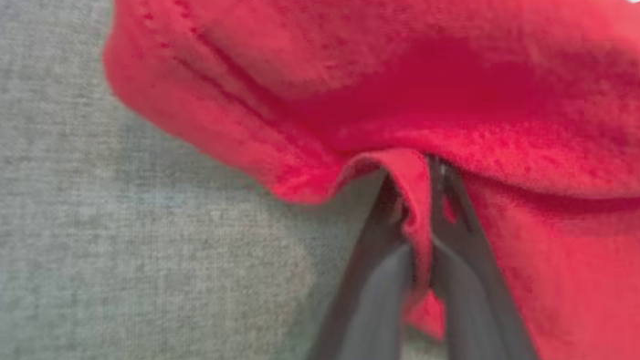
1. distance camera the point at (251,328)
104 mm.
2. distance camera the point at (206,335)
102 mm.
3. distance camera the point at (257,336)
104 mm.
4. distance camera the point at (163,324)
101 mm.
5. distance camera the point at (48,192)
104 mm.
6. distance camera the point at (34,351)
95 mm.
